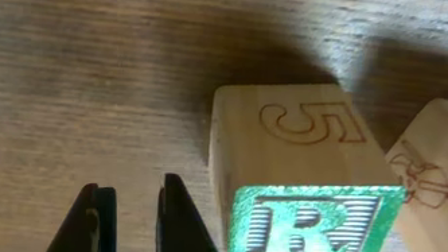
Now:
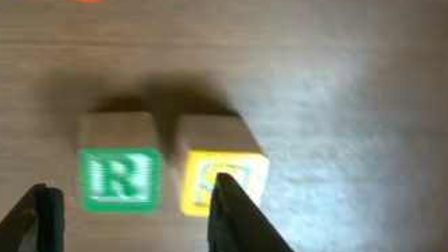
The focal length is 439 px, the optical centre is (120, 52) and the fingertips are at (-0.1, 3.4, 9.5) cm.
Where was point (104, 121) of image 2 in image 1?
[259, 100]
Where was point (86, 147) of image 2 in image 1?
[248, 176]
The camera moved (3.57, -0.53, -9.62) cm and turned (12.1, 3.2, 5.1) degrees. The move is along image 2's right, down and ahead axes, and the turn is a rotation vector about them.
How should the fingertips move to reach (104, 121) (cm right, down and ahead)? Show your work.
Same point in image 1: (259, 100)
Lens distortion: small
Corrected for the turn = (259, 100) rotated by (-12.1, -3.2, -5.1) degrees = (246, 184)
Parallax in x = 246 - 104 = 142 px
Pixels from centre = 246 - 120 = 126 px
Depth = (focal length · move right - pixels from centre · move ahead) / parallax = (439 · 3.57 - 126 · (-9.62)) / 142 = (1567.23 - (-1212.12)) / 142 = 2779.35 / 142 = 19.6 cm
Right of the camera = (x - centre x) · depth / focal length = (104 - 120) · 19.6 / 439 = -0.7 cm
Down from the camera = (y - centre y) · depth / focal length = (121 - 52) · 19.6 / 439 = 3.1 cm
Offset = (right, down, depth) - fingertips = (-0.7, 3.1, 19.6) - (-0.1, 3.4, 9.5) = (-0.6, -0.3, 10.1) cm
Between the fingers? no
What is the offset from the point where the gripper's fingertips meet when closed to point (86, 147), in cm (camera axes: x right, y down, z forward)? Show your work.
Same point in image 1: (248, 176)
Lens distortion: small
Corrected for the turn = (248, 176) rotated by (-12.1, -3.2, -5.1) degrees = (247, 269)
Parallax in x = 247 - 86 = 161 px
Pixels from centre = 247 - 120 = 127 px
Depth = (focal length · move right - pixels from centre · move ahead) / parallax = (439 · 3.57 - 127 · (-9.62)) / 161 = (1567.23 - (-1221.74)) / 161 = 2788.97 / 161 = 17.3 cm
Right of the camera = (x - centre x) · depth / focal length = (86 - 120) · 17.3 / 439 = -1.3 cm
Down from the camera = (y - centre y) · depth / focal length = (147 - 52) · 17.3 / 439 = 3.7 cm
Offset = (right, down, depth) - fingertips = (-1.3, 3.7, 17.3) - (-0.1, 3.4, 9.5) = (-1.2, 0.3, 7.8) cm
Between the fingers? no
